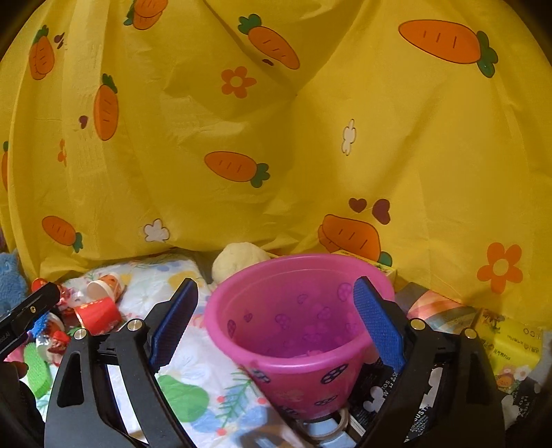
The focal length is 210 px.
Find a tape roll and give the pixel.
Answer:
(331,424)

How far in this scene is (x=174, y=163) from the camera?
0.48 meters

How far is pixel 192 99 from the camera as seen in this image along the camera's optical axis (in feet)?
1.45

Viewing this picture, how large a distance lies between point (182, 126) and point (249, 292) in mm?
430

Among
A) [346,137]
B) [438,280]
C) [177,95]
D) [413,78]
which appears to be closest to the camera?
[413,78]

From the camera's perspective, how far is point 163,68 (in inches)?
14.99

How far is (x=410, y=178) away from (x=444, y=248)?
5.06 inches

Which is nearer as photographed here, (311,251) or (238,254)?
(238,254)

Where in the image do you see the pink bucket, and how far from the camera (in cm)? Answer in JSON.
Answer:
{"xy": [293, 348], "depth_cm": 38.4}

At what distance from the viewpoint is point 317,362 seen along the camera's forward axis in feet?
0.49

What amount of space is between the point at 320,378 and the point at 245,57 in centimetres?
59.7

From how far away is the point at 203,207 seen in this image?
1.724 feet

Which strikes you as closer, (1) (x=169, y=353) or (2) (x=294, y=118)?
(1) (x=169, y=353)

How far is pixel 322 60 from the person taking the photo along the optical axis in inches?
13.61

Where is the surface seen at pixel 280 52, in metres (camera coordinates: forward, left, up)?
(0.354, -0.013, 0.380)

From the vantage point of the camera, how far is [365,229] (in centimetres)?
41.7

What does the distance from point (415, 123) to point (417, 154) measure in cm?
5.0

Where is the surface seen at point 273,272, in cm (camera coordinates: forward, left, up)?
(36.3, 0.1, -8.1)

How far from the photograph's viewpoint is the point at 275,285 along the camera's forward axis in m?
0.36
